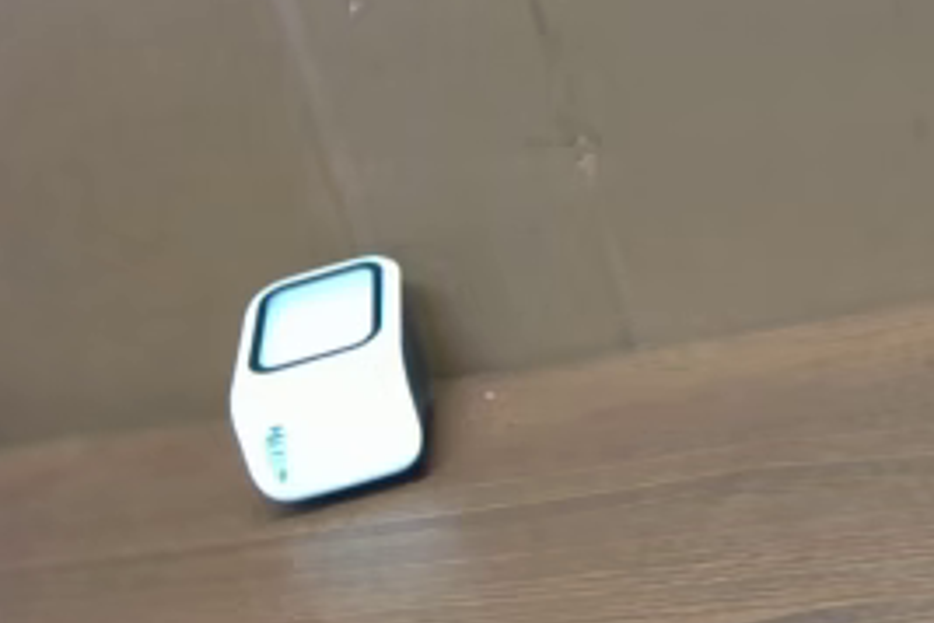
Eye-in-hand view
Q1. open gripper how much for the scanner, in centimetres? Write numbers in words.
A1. Nine centimetres.

